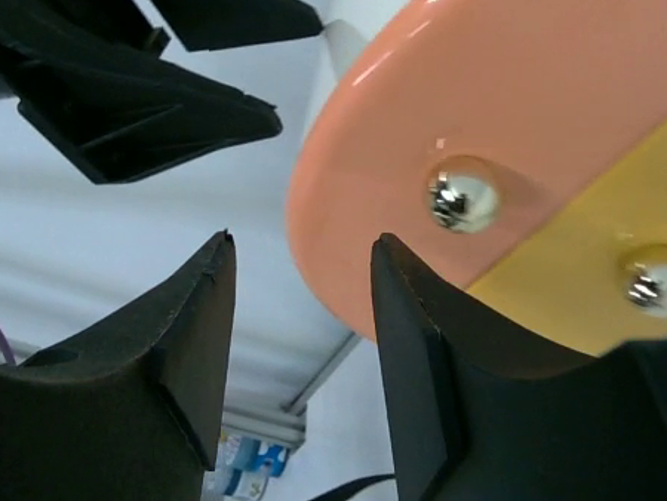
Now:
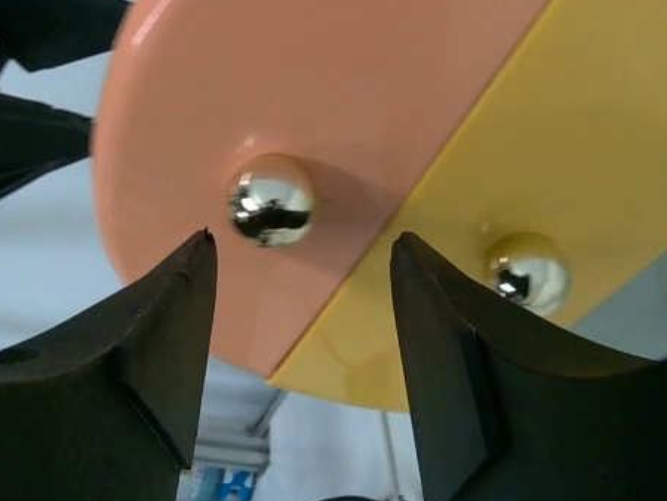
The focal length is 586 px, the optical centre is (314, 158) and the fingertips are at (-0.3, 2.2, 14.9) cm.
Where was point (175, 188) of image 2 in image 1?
[375, 176]
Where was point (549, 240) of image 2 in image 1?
out of view
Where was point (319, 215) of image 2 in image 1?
[500, 210]
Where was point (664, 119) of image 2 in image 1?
out of view
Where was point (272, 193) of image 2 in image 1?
[466, 188]
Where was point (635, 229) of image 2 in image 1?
out of view
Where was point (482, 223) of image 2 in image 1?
[626, 233]
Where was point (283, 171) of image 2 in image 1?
[476, 171]
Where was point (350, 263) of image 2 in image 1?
[503, 253]
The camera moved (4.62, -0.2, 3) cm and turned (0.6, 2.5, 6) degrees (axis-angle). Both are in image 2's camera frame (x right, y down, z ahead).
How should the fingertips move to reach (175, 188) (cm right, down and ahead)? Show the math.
Match in image 1: (375, 176)
Lens distortion: small
With the camera's turn undone = (375, 176) rotated by (-0.6, -2.5, -6) degrees = (351, 177)
Parallax in x = 351 − 175 = 176 px
Pixels from centre = 351 − 314 = 37 px
Depth = (focal length × move right − pixels from centre × move ahead) ÷ parallax = (586 × 4.62 − 37 × 3) ÷ 176 = (2707.32 − 111) ÷ 176 = 2596.32 ÷ 176 = 14.8 cm
Right of the camera = (x − centre x) × depth ÷ focal length = (175 − 314) × 14.8 ÷ 586 = -3.5 cm
Down from the camera = (y − centre y) × depth ÷ focal length = (188 − 158) × 14.8 ÷ 586 = 0.8 cm
From the fingertips = (right, down, depth) − fingertips = (-3.5, 0.8, 14.8) − (-0.3, 2.2, 14.9) = (-3.2, -1.4, -0.1) cm
Between the fingers? maybe
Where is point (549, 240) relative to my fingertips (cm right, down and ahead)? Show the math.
Match in image 1: out of view, so can't triangulate
Depth ≈ 15.5 cm
Right of the camera = (x − centre x) × depth ÷ focal length = (549 − 314) × 15.5 ÷ 586 = 6.2 cm
Down from the camera = (y − centre y) × depth ÷ focal length = (240 − 158) × 15.5 ÷ 586 = 2.2 cm
From the fingertips = (right, down, depth) − fingertips = (6.2, 2.2, 15.5) − (-0.3, 2.2, 14.9) = (6.5, 0.0, 0.6) cm
Between the fingers? no
